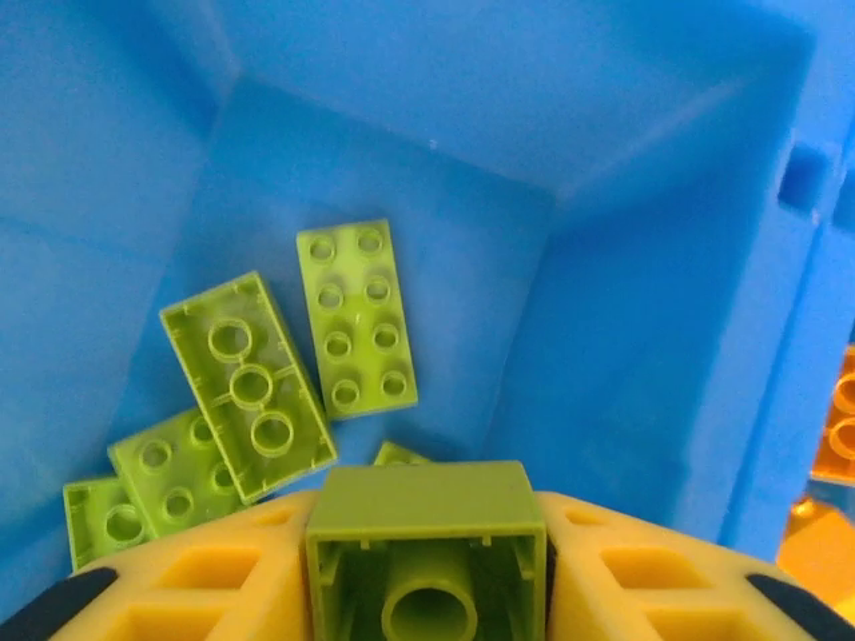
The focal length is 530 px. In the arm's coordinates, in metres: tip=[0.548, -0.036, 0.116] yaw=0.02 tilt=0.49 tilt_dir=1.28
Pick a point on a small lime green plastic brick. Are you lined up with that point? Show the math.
Small lime green plastic brick: pixel (361, 339)
Spot straight below the gripper: (427, 516)
Gap right in the image ≈ -0.008 m
Gap up in the image ≈ 0.031 m
Image right, in the arm's axes = (cos(yaw), sin(yaw)) = (cos(0.02), sin(0.02)) = (1.000, 0.020)
Image up, in the arm's axes = (-sin(yaw), cos(yaw)) = (-0.020, 1.000)
Move = gap right × image right + gap up × image up = -0.008 × (1.000, 0.020) + 0.031 × (-0.020, 1.000) = (-0.009, 0.031) m
Goal = tip + move = (0.548, -0.036) + (-0.009, 0.031) = (0.539, -0.005) m
Distance to move = √((-0.009)² + 0.031²) = 0.032 m
Lined up (within 0.02 m)? 0.032 ≥ 0.02, so no
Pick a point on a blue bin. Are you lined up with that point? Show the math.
Blue bin: pixel (612, 187)
Spot straight below the gripper: (427, 516)
Gap right in the image ≈ 0.067 m
Gap up in the image ≈ 0.076 m
Image right, in the arm's axes = (cos(yaw), sin(yaw)) = (cos(0.02), sin(0.02)) = (1.000, 0.020)
Image up, in the arm's axes = (-sin(yaw), cos(yaw)) = (-0.020, 1.000)
Move = gap right × image right + gap up × image up = 0.067 × (1.000, 0.020) + 0.076 × (-0.020, 1.000) = (0.065, 0.077) m
Goal = tip + move = (0.548, -0.036) + (0.065, 0.077) = (0.613, 0.041) m
Distance to move = √(0.065² + 0.077²) = 0.101 m
Lined up (within 0.02 m)? 0.101 ≥ 0.02, so no
